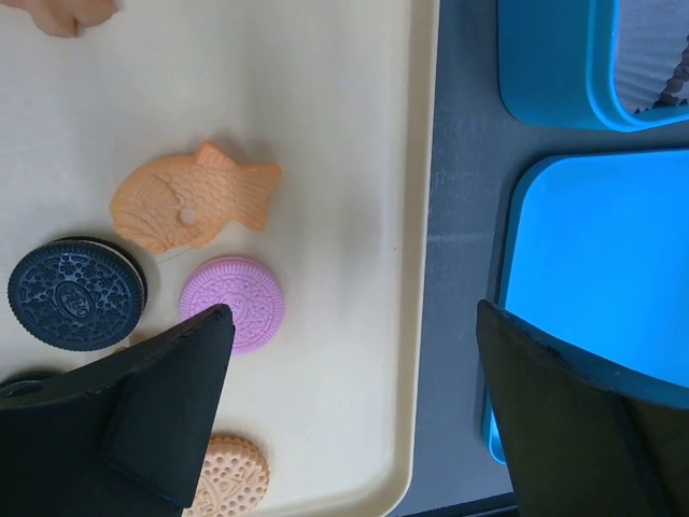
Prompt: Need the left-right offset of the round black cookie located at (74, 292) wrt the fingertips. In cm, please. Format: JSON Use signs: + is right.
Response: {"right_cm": -10.5}

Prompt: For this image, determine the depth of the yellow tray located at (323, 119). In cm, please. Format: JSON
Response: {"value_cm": 17.0}

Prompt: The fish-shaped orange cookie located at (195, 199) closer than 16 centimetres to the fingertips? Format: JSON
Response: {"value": true}

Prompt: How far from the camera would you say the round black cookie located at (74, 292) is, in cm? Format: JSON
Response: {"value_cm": 15.7}

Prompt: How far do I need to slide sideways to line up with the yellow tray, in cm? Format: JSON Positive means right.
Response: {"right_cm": -1.2}

